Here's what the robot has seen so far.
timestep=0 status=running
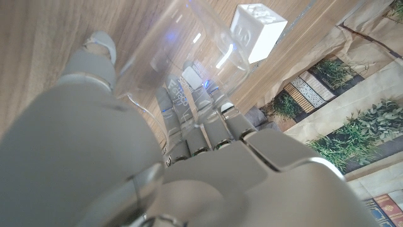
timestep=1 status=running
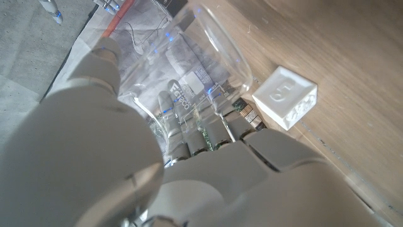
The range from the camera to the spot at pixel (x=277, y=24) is 14 centimeters.
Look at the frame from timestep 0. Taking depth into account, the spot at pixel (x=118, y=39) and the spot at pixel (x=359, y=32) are 67 centimeters apart.
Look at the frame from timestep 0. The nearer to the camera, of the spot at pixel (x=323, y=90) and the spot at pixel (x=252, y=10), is the spot at pixel (x=252, y=10).
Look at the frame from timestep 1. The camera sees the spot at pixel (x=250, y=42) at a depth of 21 centimeters.
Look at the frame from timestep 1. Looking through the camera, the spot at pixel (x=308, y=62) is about 15 centimeters away.
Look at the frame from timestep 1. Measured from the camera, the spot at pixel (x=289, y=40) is 14 centimeters away.
